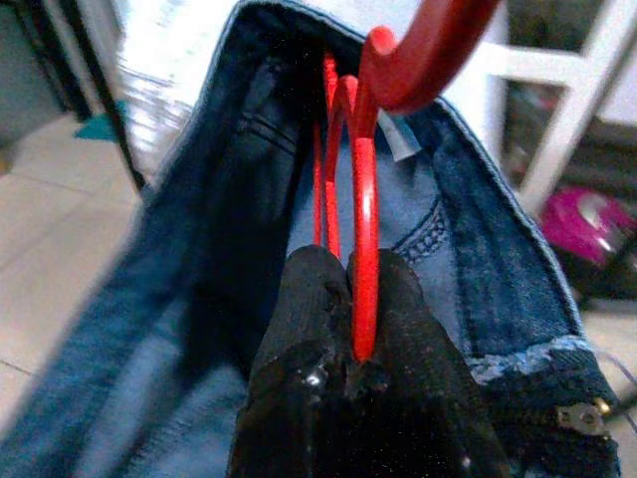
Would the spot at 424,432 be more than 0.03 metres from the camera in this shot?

yes

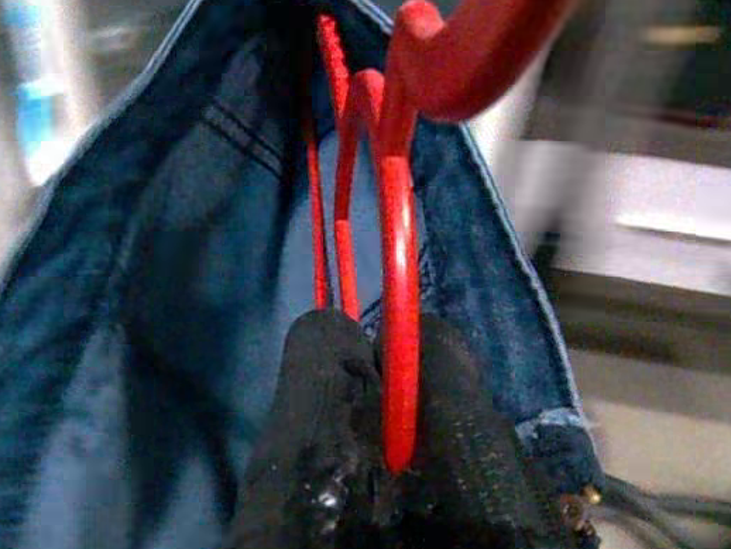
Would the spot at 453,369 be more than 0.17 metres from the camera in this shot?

no

